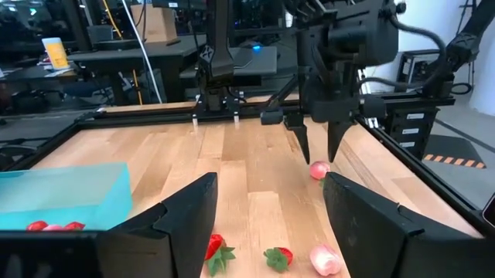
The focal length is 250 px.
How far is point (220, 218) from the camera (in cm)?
34.8
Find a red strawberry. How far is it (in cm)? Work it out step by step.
Pixel: (279, 255)
Edges: (265, 251), (290, 264)
Span in pixels = √((290 − 265)² + (264 − 251)²) = 28 px
True span ≈ 2.9 cm
Depth = focal length × true span / span in pixels = 250 × 2.9 / 28 = 25.9 cm
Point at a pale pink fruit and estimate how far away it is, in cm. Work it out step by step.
Pixel: (320, 167)
Edges: (310, 170), (329, 170)
Span in pixels = 329 − 310 = 19 px
True span ≈ 3.1 cm
Depth = focal length × true span / span in pixels = 250 × 3.1 / 19 = 40.8 cm
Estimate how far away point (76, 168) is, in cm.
36.7
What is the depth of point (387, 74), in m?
3.15
